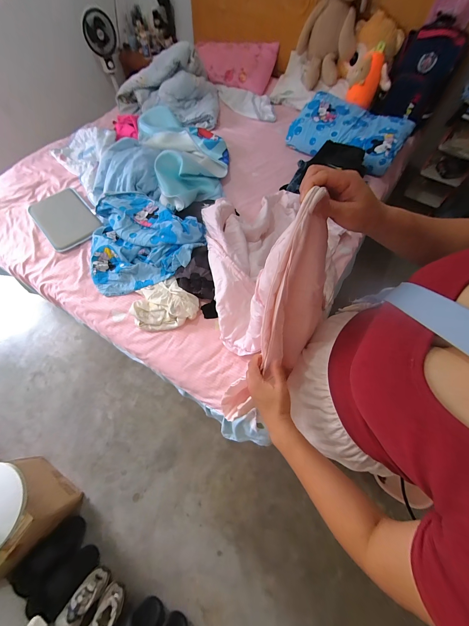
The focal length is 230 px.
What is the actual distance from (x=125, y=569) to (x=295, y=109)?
265.6 centimetres

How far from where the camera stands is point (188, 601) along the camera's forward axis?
956 mm

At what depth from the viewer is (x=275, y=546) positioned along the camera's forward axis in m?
1.006

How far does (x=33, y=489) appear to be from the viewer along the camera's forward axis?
93.8 cm

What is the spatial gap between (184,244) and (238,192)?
0.483 m

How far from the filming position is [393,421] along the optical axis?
0.707 feet

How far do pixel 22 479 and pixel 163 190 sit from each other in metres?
1.339

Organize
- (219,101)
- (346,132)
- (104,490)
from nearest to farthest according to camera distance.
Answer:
(104,490), (346,132), (219,101)

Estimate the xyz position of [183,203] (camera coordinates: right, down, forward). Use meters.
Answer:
(-0.222, -0.480, 1.018)

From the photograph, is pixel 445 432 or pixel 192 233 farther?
pixel 192 233

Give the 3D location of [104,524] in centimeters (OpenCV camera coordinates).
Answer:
(-59.8, 97.2, 106.7)

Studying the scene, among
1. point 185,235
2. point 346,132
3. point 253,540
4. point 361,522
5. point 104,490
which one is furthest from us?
point 346,132

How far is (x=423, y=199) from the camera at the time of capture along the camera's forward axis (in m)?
1.751

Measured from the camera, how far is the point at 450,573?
161 mm

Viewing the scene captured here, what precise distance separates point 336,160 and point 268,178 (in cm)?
34.1

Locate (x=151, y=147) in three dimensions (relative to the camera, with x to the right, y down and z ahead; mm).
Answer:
(-440, -871, 1223)

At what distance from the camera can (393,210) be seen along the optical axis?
0.315m

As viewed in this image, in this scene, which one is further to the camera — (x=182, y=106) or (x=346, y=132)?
(x=182, y=106)

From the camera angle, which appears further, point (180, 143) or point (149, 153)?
point (180, 143)

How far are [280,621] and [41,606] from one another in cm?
91.5

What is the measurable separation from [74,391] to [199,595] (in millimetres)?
1110

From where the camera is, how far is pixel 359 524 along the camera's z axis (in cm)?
28.9

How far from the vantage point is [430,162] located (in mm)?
1656
